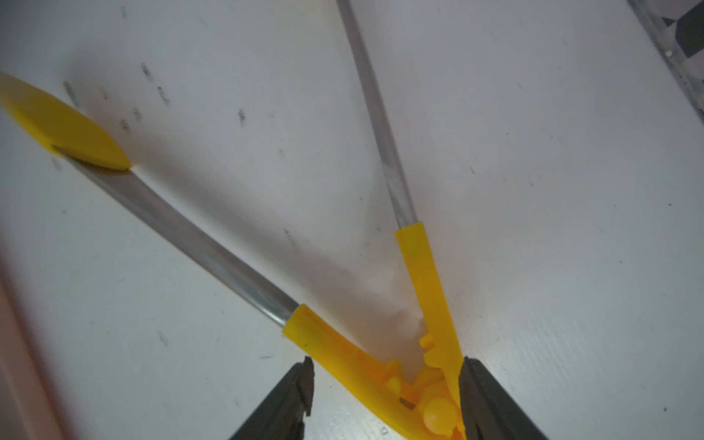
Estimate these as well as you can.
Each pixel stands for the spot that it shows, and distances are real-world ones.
**The spot at pixel (238,297) from the spot at pixel (146,105), distance? No need to be exact.**
5 in

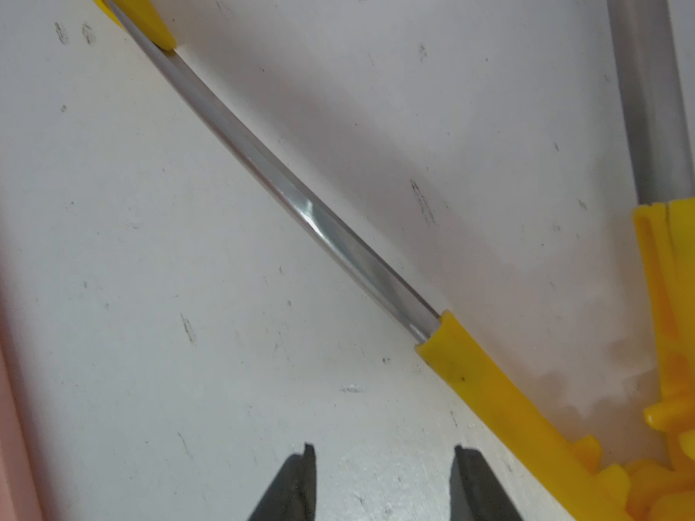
**The spot at pixel (371,74) from the spot at pixel (180,474), distance? No need to be exact.**
6 in

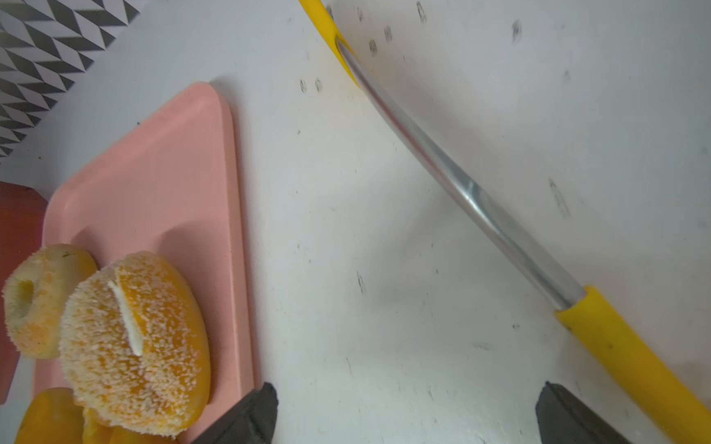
**The spot at pixel (232,220) from the spot at pixel (424,29), distance? No need to be exact.**
6 in

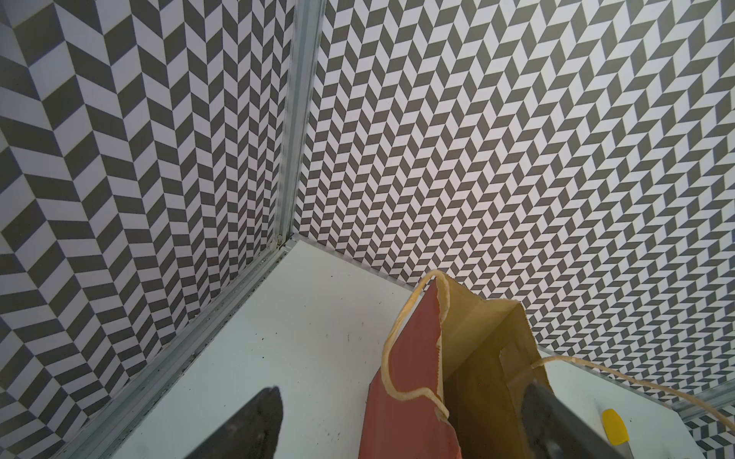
**The spot at pixel (360,38) from the spot at pixel (243,305), distance? No need to be exact.**
18 in

